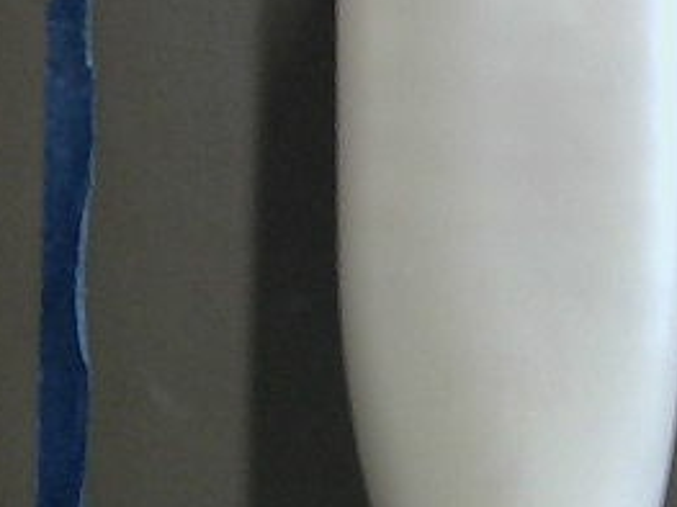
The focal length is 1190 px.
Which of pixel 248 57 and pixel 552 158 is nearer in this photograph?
pixel 552 158

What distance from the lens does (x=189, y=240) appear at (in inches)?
8.79

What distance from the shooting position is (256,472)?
0.22 metres

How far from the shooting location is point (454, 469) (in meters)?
0.14

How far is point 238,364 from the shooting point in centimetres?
22.2

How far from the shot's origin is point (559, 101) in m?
0.14

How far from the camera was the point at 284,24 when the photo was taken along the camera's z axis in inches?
8.64

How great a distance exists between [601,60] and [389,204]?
0.099 feet

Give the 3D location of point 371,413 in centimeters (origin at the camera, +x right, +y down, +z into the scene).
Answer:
(0.4, 1.9, 14.2)

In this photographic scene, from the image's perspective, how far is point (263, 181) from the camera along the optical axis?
0.22 m

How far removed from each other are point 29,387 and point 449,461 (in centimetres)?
11.6

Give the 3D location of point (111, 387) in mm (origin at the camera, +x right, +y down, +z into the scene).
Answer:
(-42, 25, 226)

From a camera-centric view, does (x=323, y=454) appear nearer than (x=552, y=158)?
No

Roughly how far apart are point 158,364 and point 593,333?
0.11 m

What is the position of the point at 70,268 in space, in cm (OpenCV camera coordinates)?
(-5.0, 0.3, 22.7)

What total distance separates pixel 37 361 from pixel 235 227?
0.05 metres

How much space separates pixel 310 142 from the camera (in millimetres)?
219

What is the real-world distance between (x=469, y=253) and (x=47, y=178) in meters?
0.12

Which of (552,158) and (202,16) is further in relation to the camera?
(202,16)

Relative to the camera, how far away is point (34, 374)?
22.8 cm

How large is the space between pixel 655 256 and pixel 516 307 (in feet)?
0.06
